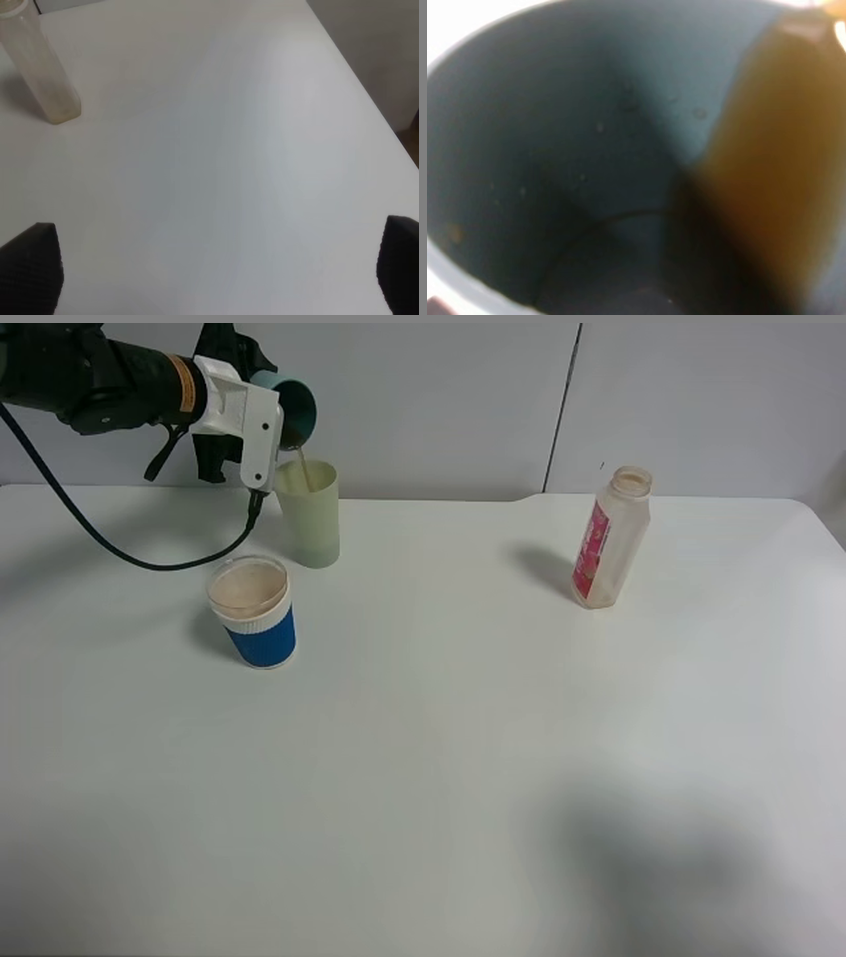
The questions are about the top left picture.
> What's the remaining forward stroke to the bottle seen at <39, 72>? In millimetres, please.
337
> Where does the bottle seen at <39, 72> sit, left or right, with respect to the gripper?
left
